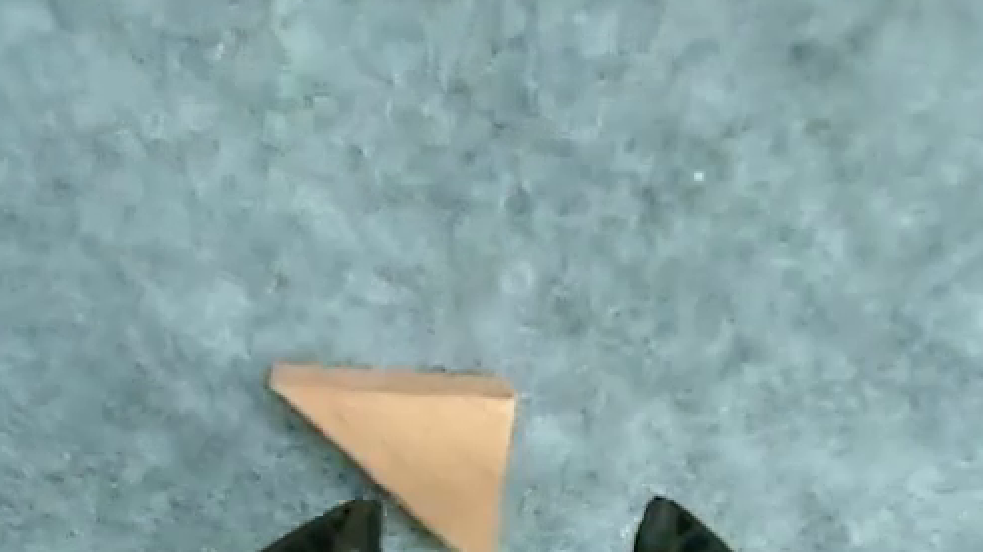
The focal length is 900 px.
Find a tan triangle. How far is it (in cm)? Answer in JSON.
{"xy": [409, 439], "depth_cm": 13.0}
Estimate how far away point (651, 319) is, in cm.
13.0
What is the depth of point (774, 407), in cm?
13.6
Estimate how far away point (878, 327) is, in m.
0.130
